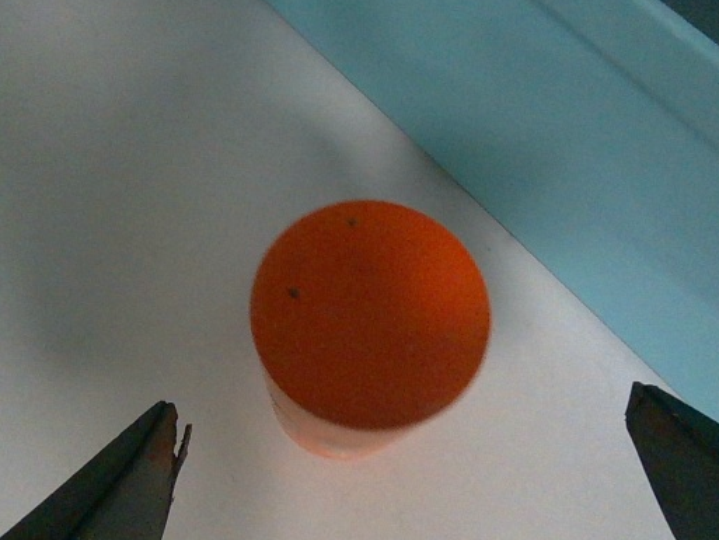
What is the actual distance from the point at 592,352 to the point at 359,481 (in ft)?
0.302

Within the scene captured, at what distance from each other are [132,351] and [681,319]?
0.167 meters

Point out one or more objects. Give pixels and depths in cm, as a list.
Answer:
- orange cylinder [370, 313]: 10.3 cm

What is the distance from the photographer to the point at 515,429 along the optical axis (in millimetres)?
183

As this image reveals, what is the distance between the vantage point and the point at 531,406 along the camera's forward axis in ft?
0.611

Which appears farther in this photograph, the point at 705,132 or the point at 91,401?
the point at 91,401

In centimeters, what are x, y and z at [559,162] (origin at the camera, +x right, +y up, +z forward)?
(5.6, 3.0, 15.8)

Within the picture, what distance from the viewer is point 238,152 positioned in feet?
0.687

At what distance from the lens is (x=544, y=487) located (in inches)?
6.95

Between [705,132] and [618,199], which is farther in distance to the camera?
[618,199]

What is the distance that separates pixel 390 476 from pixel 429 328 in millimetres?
87

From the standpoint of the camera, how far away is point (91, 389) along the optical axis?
169 mm

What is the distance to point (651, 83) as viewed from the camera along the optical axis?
4.67 inches

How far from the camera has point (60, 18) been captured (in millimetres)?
223

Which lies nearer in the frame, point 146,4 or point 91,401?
point 91,401

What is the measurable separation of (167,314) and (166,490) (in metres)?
0.096

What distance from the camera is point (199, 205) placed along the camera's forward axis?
0.198 metres

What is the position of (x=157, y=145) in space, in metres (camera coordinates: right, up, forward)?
(-0.075, 0.047, 0.206)
